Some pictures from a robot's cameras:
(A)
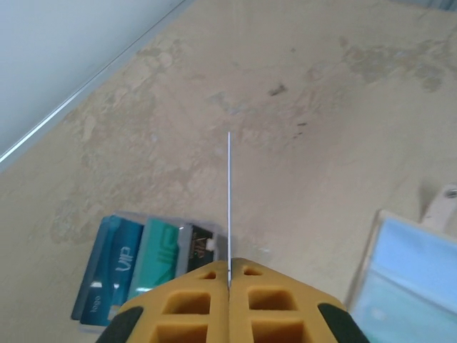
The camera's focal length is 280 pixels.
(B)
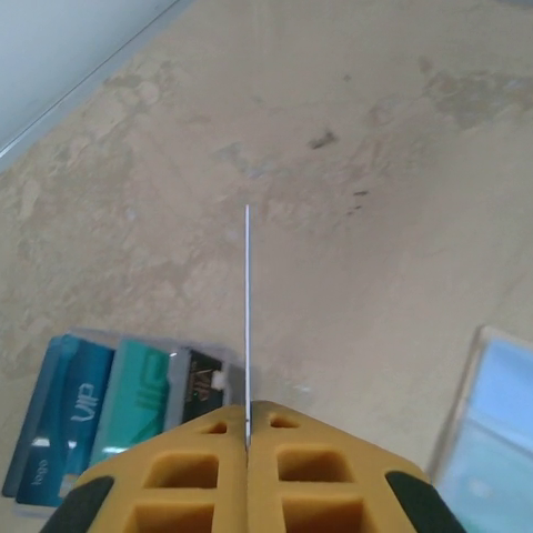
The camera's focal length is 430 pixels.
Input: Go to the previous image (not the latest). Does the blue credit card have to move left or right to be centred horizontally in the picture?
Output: right
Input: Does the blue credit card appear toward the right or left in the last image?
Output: left
